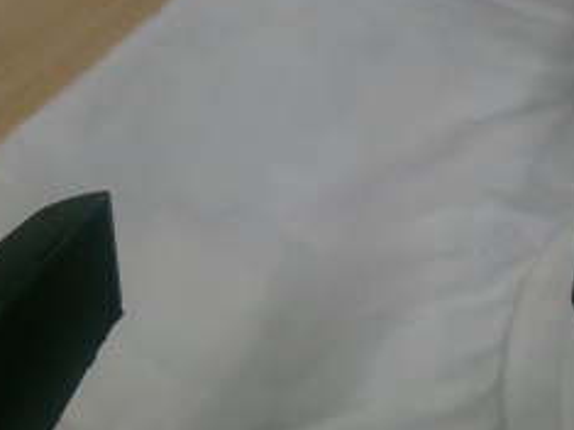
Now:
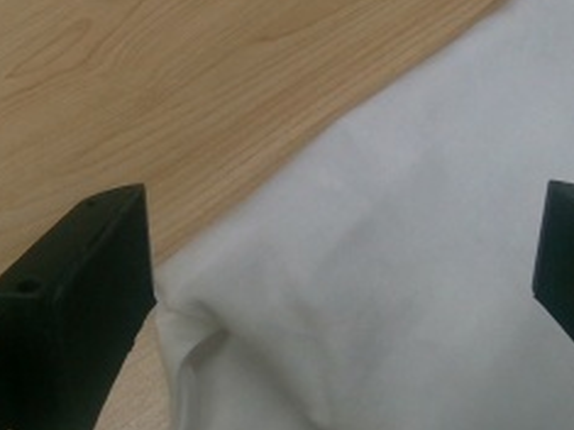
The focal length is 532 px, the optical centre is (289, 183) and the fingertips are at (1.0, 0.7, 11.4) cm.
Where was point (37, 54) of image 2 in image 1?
out of view
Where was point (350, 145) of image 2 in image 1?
[22, 146]
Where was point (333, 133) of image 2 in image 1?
[10, 139]
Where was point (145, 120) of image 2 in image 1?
out of view
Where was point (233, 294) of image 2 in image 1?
out of view
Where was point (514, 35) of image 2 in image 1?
[168, 31]
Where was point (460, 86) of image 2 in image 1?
[124, 81]
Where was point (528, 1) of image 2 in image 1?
[176, 0]
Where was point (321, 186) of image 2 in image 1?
out of view
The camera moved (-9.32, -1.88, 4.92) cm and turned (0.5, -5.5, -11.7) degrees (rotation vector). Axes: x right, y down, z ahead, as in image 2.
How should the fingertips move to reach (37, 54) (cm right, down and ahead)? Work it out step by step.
Match in image 1: out of view, so can't triangulate
Depth: about 19.4 cm
Right of the camera = (x - centre x) * depth / focal length = (37 - 289) * 19.4 / 532 = -9.2 cm
Down from the camera = (y - centre y) * depth / focal length = (54 - 183) * 19.4 / 532 = -4.7 cm
Offset = (right, down, depth) - fingertips = (-9.2, -4.7, 19.4) - (1.0, 0.7, 11.4) = (-10.2, -5.4, 8.0) cm
Between the fingers? no
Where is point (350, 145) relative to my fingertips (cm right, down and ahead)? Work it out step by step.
Match in image 1: (22, 146)
Lens distortion: small
Corrected for the turn = (22, 146) rotated by (-0.5, 5.5, 11.7) degrees = (95, 106)
Parallax in x = 95 - 350 = -255 px
Pixels from centre = 95 - 289 = -194 px
Depth = (focal length * move right - pixels from centre * move ahead) / parallax = (532 * (-9.32) - (-194) * 4.92) / (-255) = (-4958.24 - (-954.48)) / (-255) = -4003.76 / (-255) = 15.7 cm
Right of the camera = (x - centre x) * depth / focal length = (350 - 289) * 15.7 / 532 = 1.8 cm
Down from the camera = (y - centre y) * depth / focal length = (145 - 183) * 15.7 / 532 = -1.1 cm
Offset = (right, down, depth) - fingertips = (1.8, -1.1, 15.7) - (1.0, 0.7, 11.4) = (0.8, -1.8, 4.3) cm
Between the fingers? no
